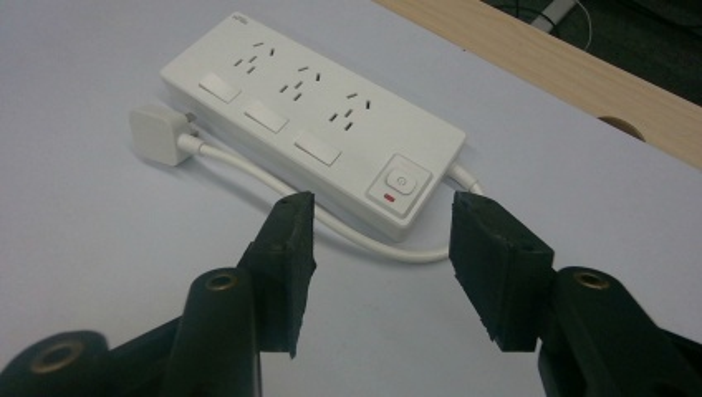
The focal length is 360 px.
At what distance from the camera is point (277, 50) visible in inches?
10.77

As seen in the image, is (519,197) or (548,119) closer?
(519,197)

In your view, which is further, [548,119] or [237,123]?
[548,119]

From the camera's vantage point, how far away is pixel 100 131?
269 mm

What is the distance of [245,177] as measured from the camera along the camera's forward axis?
252 millimetres

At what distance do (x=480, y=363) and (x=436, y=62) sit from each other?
232 millimetres

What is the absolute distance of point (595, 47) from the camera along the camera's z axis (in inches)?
46.68

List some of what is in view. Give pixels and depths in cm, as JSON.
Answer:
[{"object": "switch", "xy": [399, 182], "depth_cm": 22.3}, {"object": "white power strip", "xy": [315, 131], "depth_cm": 24.0}, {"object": "white plug", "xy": [156, 133], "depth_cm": 23.4}]

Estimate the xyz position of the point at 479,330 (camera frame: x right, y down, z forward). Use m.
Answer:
(0.075, 0.077, 0.210)

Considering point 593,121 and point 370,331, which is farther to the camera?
point 593,121

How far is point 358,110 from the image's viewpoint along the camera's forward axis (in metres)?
0.249

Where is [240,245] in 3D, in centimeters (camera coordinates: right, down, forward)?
(-7.0, 3.1, 23.0)

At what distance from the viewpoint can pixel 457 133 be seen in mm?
242

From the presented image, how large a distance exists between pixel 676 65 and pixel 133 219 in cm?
156.9

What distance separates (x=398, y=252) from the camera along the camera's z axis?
0.220 metres

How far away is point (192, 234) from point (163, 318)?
53mm

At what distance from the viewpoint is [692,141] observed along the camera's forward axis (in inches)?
11.54
